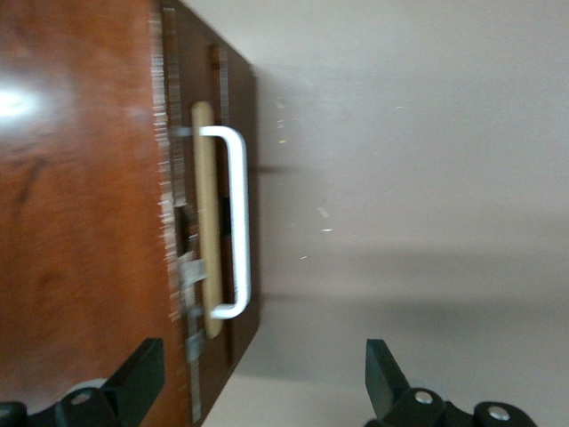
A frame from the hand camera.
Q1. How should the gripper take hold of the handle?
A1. Close the fingers around the middle of the bar and pull gently and steadily.

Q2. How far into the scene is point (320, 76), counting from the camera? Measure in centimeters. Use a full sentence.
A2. Relative to the camera, point (320, 76) sits at a depth of 40.6 cm.

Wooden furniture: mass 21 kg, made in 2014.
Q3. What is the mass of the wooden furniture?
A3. 21 kg

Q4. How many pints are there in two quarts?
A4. Four pints

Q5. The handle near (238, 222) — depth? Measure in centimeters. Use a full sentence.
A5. The image puts the handle near (238, 222) at a depth of 29.3 cm.

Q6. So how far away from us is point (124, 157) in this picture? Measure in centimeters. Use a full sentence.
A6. The estimated depth of point (124, 157) from the camera is 24.0 cm.

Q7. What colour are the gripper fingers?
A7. Black

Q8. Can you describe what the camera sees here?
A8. A brown wooden piece of furniture with a glossy side stands on the left, with a white handle fixed to its front. The right side is a plain pale surface with a few small marks. Two dark gripper fingers show at the bottom edge.

